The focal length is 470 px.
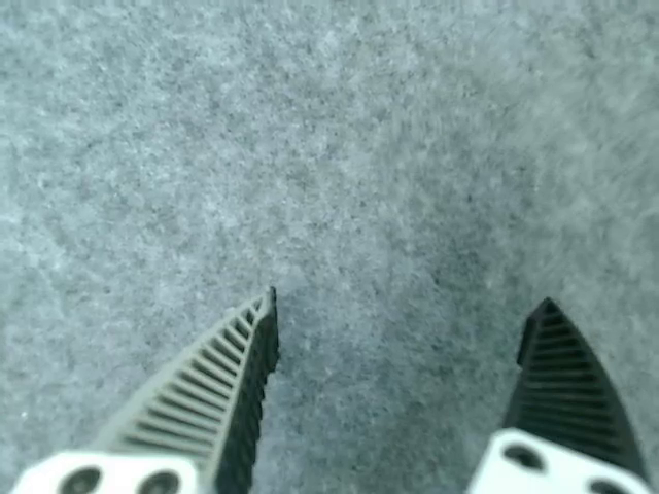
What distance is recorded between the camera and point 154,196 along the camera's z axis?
5.19 inches

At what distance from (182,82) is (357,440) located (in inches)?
4.61

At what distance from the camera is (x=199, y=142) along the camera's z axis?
0.435 feet

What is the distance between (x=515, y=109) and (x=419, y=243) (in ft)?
0.166

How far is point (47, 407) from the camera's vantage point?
0.132 metres

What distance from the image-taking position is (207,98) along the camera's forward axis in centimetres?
13.2

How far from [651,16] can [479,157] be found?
2.86 inches

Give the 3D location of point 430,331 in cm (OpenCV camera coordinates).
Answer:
(3.3, 2.7, 14.4)

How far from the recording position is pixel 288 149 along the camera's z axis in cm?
13.6

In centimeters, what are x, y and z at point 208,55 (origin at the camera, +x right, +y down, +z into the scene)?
(-3.2, -5.3, 13.2)

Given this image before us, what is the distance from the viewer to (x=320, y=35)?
5.37 inches

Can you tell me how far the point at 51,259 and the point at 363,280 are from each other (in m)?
0.088

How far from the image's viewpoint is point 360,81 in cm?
13.8

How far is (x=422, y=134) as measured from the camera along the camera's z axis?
0.141 meters

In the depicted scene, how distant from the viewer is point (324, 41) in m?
0.136

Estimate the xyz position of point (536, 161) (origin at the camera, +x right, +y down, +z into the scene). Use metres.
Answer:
(0.067, -0.025, 0.146)

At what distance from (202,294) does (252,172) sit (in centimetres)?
3.8

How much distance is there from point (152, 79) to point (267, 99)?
32 millimetres
